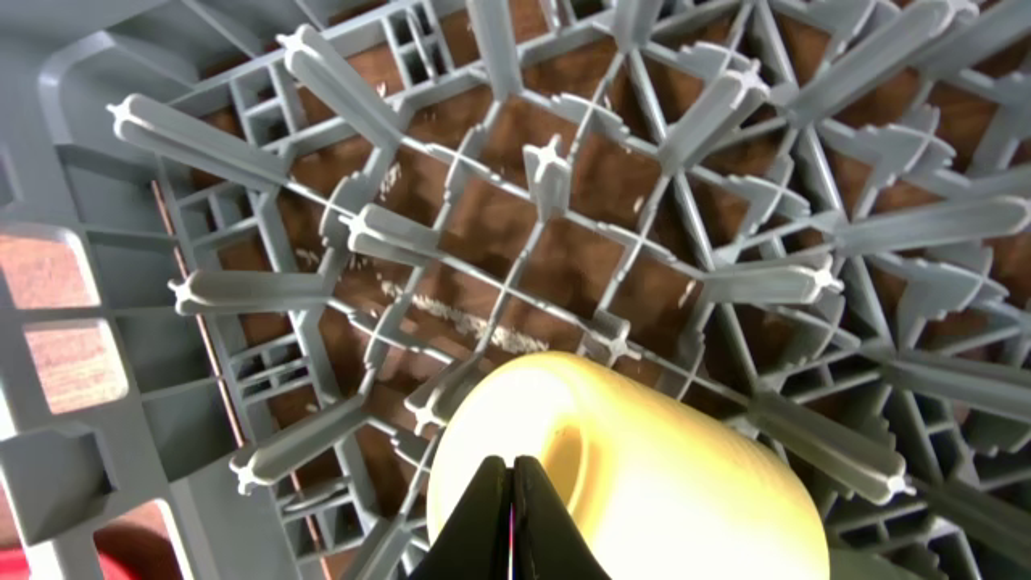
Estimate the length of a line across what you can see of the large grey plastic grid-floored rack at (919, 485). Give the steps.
Actual size ≈ 32.1 cm
Edges: (97, 289), (1006, 289)
Apparent size = 1006 − 97 = 909 px
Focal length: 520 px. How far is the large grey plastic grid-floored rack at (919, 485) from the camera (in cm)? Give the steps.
Distance = focal length × actual size / apparent size = 520 × 32.1 / 909 = 18.4 cm
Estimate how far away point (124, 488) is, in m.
0.16
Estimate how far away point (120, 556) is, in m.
0.24
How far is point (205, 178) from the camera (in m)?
0.23
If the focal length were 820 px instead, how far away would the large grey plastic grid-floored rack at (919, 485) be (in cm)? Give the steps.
Distance = focal length × actual size / apparent size = 820 × 32.1 / 909 = 29.0 cm
